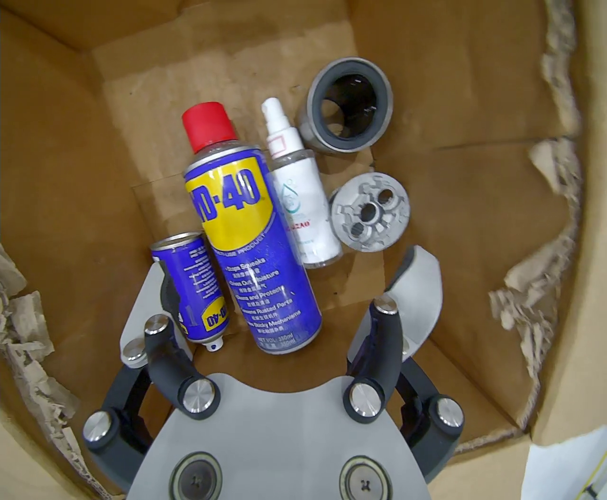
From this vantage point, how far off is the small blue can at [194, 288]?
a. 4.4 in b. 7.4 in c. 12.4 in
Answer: b
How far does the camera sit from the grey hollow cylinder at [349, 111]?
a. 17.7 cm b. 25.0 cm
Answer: a
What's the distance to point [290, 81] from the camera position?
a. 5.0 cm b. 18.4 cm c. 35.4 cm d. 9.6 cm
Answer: b
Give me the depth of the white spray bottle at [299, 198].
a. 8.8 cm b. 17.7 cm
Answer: b
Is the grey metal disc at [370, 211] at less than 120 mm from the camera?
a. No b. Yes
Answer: a
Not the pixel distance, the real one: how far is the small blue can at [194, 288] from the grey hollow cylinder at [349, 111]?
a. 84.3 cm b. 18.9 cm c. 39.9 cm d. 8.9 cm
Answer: b
